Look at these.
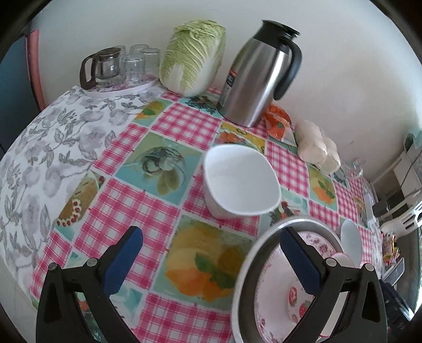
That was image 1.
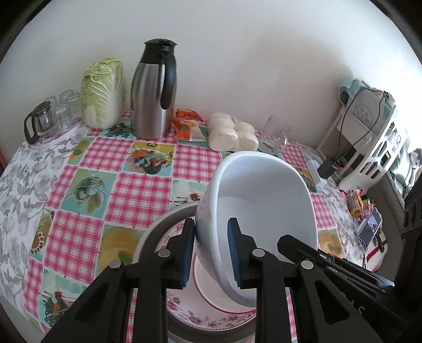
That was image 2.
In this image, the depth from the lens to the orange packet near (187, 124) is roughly 43.7 cm.
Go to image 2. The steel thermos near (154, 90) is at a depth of 33.0 cm.
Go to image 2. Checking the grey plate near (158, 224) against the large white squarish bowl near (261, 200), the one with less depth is the large white squarish bowl.
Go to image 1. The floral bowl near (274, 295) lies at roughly 16.0 cm from the camera.
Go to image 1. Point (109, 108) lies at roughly 29.8 cm from the camera.
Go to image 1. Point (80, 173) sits 20.5 cm from the camera.
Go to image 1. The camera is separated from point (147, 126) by 29.4 cm.
